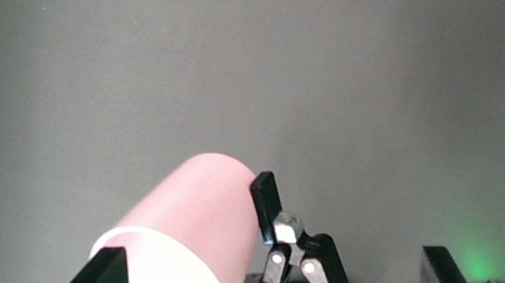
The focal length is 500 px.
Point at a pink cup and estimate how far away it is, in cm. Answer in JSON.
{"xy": [188, 238], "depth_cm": 23.8}
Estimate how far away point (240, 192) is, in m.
0.29
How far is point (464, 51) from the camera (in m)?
0.63
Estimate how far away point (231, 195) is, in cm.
28.1
